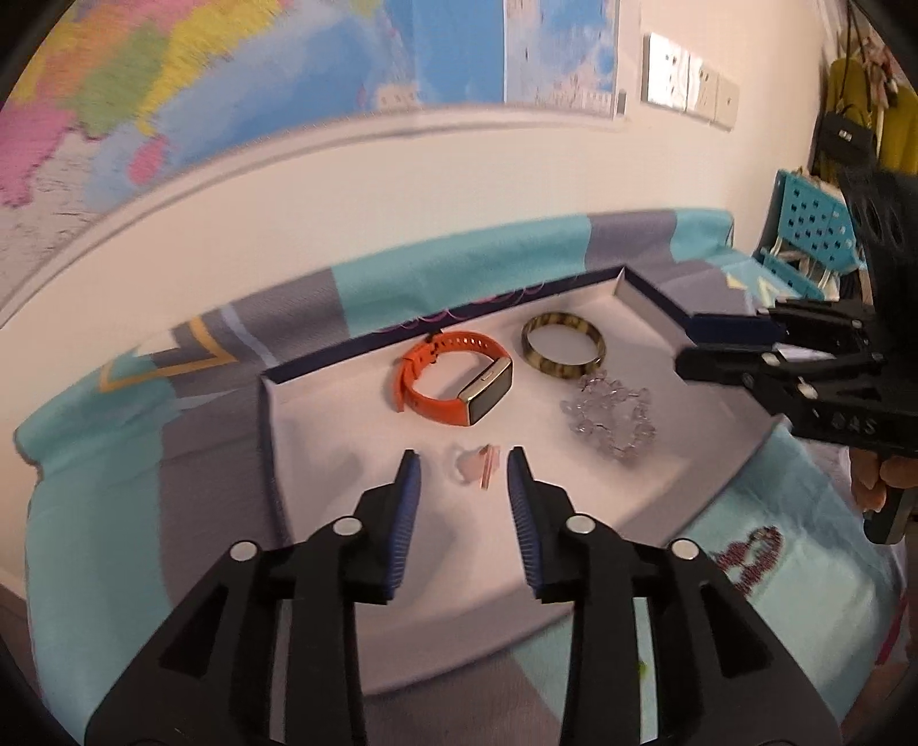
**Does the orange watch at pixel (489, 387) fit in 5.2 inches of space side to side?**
yes

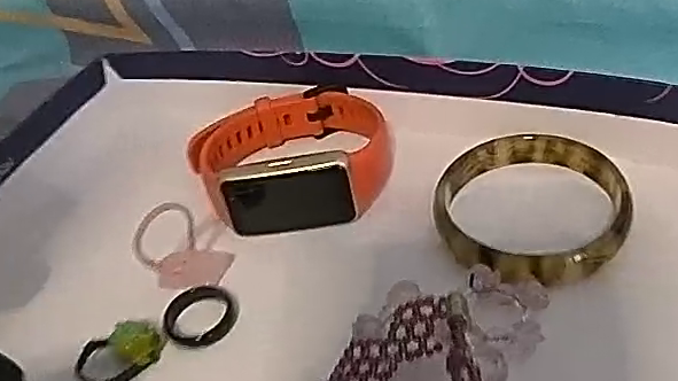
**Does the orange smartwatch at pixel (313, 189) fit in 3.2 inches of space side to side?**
yes

